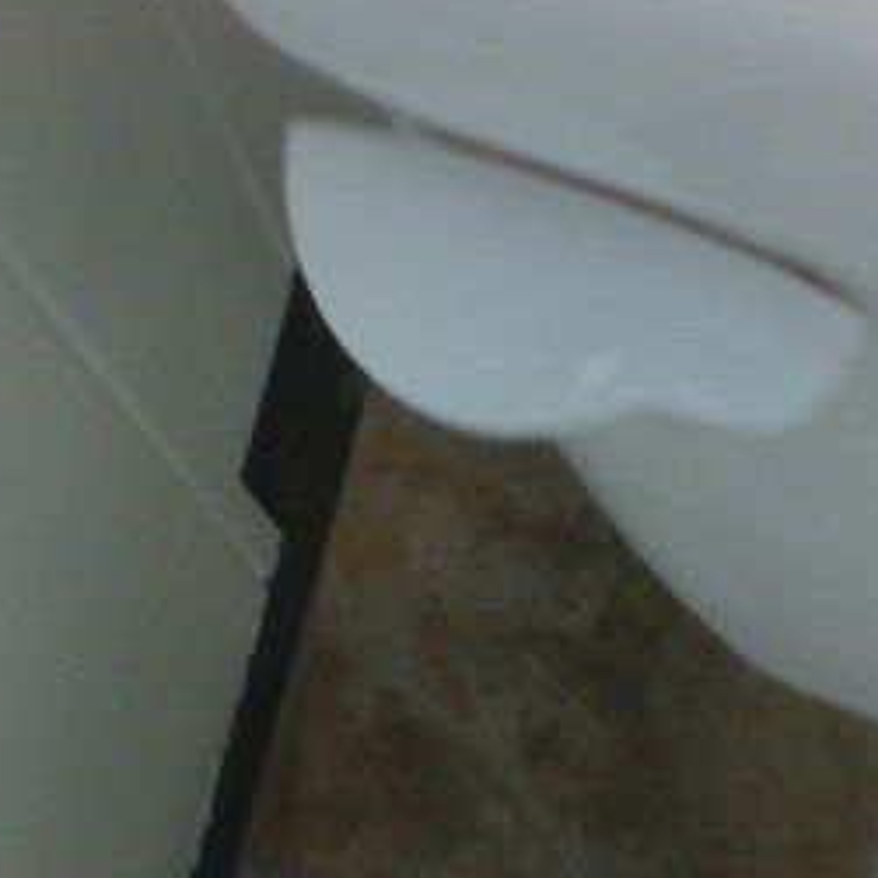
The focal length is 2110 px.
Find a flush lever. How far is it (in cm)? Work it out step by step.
Pixel: (564, 299)
Endpoints: (286, 226), (814, 413)
Apparent size = √((814 − 286)² + (413 − 226)²) = 560 px
Physical size ≈ 6.8 cm
Depth = focal length × physical size / apparent size = 2110 × 6.8 / 560 = 25.6 cm
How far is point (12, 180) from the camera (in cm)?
55.5
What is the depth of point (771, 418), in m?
0.26
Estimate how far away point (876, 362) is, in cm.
27.1
